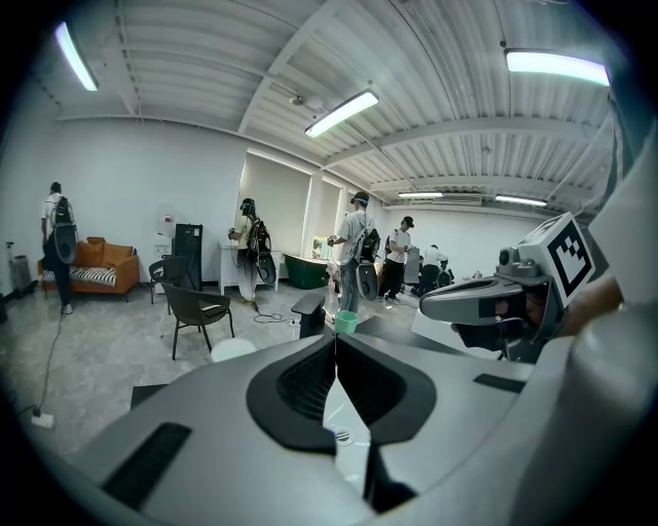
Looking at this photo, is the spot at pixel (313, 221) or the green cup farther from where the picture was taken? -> The spot at pixel (313, 221)
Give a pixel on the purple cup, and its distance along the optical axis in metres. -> I can't tell, because I don't see any purple cup.
